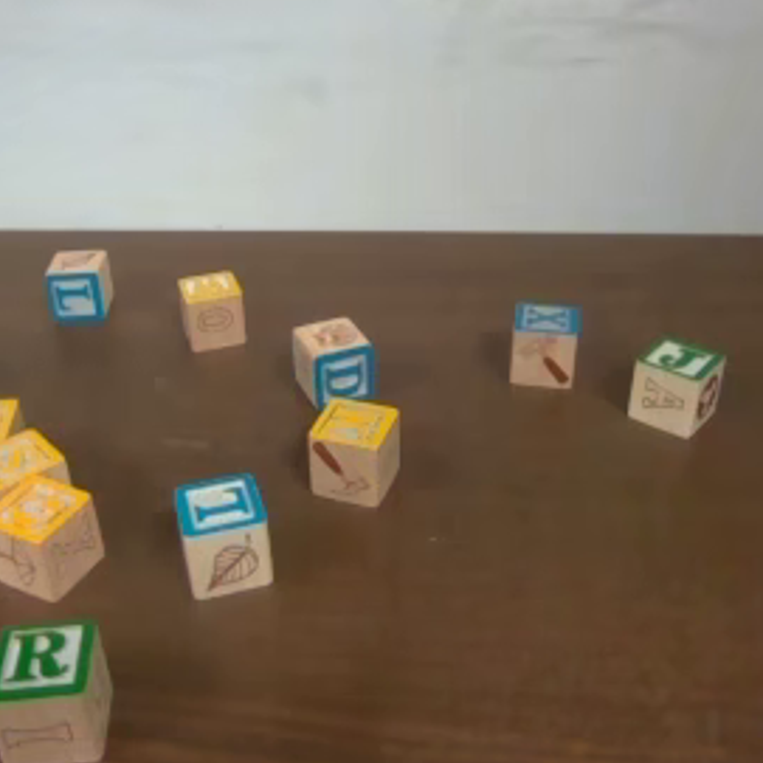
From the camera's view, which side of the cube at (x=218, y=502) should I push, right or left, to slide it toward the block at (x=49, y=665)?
right
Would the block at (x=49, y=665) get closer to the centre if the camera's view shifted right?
no
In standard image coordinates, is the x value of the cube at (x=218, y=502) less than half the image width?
yes
